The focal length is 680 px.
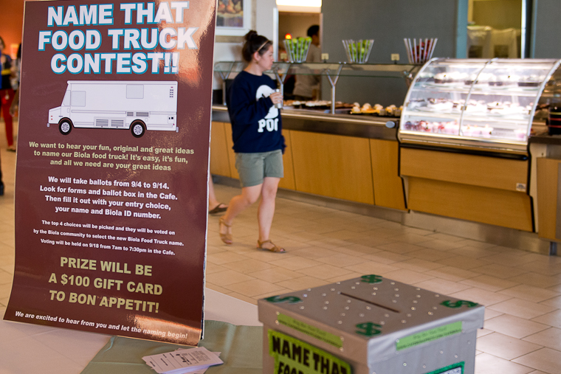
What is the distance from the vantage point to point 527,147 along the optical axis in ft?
16.8

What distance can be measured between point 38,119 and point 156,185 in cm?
46

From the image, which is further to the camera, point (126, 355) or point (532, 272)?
point (532, 272)

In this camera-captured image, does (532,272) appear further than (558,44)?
No

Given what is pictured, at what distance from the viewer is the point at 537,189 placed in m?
5.11

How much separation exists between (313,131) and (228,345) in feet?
16.8

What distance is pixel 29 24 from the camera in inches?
81.2

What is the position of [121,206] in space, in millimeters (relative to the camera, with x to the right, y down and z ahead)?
(-465, 56, 1956)

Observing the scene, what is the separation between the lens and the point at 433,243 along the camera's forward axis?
5.62m

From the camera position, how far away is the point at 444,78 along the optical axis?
5975 millimetres

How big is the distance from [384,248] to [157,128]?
148 inches

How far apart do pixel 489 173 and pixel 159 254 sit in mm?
3978

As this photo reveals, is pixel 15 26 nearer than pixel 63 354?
No

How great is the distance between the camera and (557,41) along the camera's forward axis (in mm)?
8055

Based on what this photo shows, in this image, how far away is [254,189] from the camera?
509 cm

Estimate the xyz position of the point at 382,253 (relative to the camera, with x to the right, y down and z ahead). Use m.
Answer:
(0.79, 0.51, 5.27)

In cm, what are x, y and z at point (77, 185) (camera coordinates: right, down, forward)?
(-61, 0, 201)

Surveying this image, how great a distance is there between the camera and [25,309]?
2057mm

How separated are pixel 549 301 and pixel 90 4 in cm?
336

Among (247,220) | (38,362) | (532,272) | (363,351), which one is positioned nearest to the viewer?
(363,351)

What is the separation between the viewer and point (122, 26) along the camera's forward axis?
1960 mm

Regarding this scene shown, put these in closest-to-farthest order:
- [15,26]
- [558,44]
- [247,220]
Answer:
[247,220]
[558,44]
[15,26]

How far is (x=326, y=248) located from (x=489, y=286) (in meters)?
1.37
